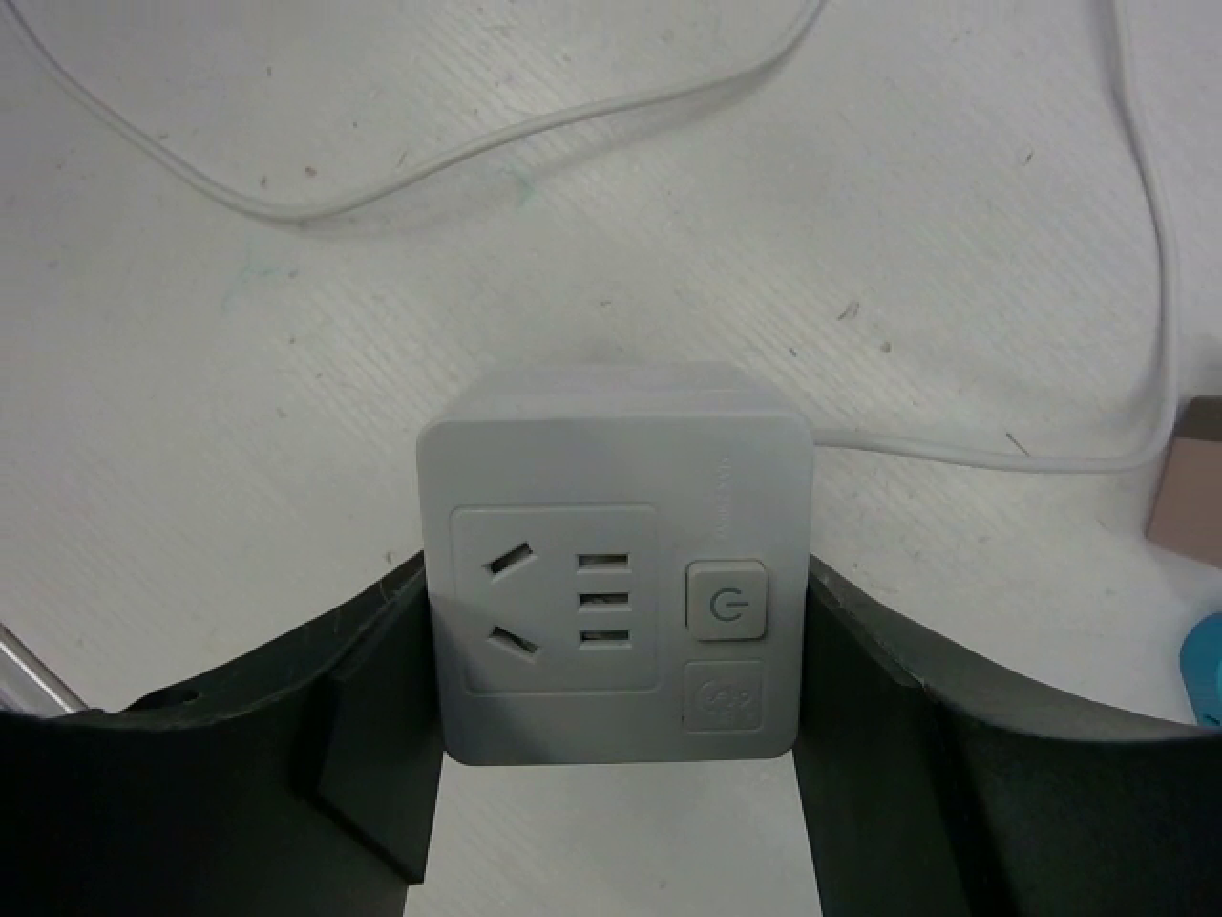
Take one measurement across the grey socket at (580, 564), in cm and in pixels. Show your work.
True size ≈ 5.5 cm
Endpoints: (427, 568), (808, 560)
Size in pixels = √((808 − 427)² + (568 − 560)²) = 381 px
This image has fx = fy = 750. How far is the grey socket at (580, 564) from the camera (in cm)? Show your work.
Distance = focal length × true size / size in pixels = 750 × 5.5 / 381 = 10.8 cm
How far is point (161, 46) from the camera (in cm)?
23.2
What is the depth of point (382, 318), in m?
0.23
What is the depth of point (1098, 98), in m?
0.21
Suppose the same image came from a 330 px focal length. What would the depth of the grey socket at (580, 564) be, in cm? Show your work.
Distance = focal length × true size / size in pixels = 330 × 5.5 / 381 = 4.8 cm
